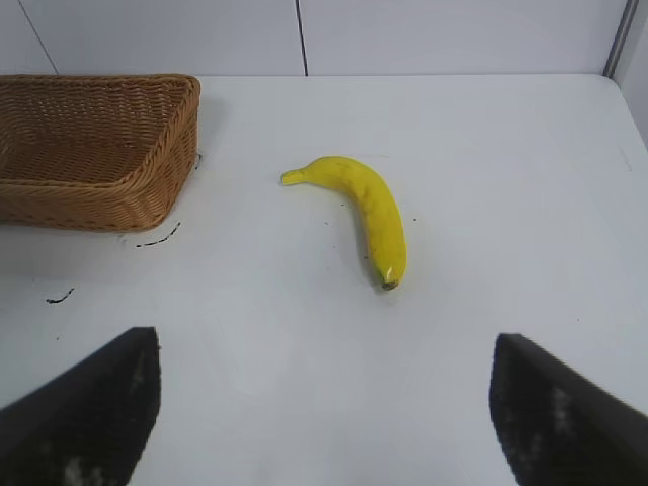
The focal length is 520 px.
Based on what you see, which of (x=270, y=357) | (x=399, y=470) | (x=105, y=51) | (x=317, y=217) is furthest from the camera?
(x=105, y=51)

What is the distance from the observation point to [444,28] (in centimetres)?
64.8

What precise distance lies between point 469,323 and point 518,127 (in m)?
0.28

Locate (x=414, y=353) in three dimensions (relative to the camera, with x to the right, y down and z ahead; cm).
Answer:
(6.7, 9.4, 40.1)

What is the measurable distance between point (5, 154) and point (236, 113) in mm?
270

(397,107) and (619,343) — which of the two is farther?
(397,107)

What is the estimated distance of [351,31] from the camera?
0.67 metres

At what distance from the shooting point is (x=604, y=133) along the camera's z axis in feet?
1.89

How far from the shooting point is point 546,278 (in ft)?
1.45

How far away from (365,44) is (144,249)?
386mm

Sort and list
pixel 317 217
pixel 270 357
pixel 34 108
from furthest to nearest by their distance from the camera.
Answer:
pixel 34 108 → pixel 317 217 → pixel 270 357

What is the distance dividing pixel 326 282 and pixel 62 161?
35.8 cm

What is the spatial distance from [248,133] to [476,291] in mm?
335

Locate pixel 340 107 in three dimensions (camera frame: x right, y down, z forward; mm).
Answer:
(17, -156, 652)

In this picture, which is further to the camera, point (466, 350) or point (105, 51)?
point (105, 51)

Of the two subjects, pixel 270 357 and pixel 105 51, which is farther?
pixel 105 51

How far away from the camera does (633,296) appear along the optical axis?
16.66 inches

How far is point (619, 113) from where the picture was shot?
60.1 cm

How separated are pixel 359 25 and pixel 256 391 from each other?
0.47 m

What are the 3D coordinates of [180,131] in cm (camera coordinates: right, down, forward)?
(-14.1, -9.7, 50.2)

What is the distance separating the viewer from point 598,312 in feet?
1.36

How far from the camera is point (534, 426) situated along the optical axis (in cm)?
10.2

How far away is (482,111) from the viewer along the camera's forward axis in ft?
2.04
